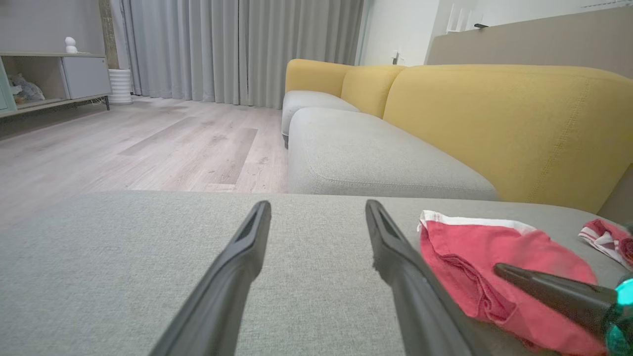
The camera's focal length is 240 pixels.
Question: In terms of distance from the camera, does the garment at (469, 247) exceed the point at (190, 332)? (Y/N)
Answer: Y

